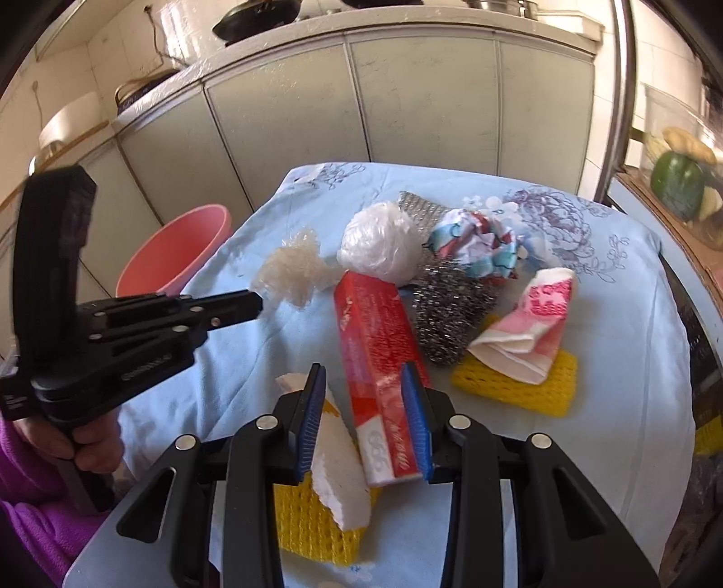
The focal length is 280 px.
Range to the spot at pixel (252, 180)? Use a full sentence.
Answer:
Measured from the camera, the spot at pixel (252, 180) is 0.745 m away.
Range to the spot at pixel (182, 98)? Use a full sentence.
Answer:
Measured from the camera, the spot at pixel (182, 98) is 0.503 m away.
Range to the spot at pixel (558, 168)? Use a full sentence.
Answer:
Measured from the camera, the spot at pixel (558, 168) is 0.710 m away.
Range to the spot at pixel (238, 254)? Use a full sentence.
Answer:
Measured from the camera, the spot at pixel (238, 254) is 0.297 m away.
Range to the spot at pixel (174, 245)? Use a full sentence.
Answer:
Measured from the camera, the spot at pixel (174, 245) is 0.422 m away.
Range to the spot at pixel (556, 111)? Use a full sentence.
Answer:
Measured from the camera, the spot at pixel (556, 111) is 0.554 m away.
